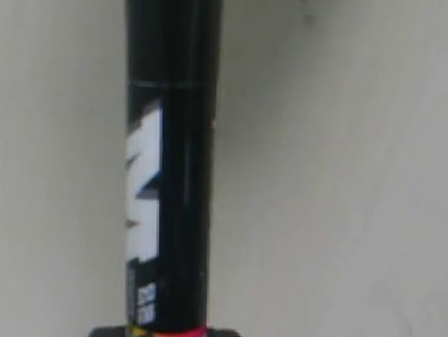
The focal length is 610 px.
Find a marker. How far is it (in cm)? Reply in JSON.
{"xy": [169, 189], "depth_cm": 8.8}
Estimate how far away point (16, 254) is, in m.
0.160
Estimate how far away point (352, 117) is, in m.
0.134
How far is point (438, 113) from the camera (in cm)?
13.1
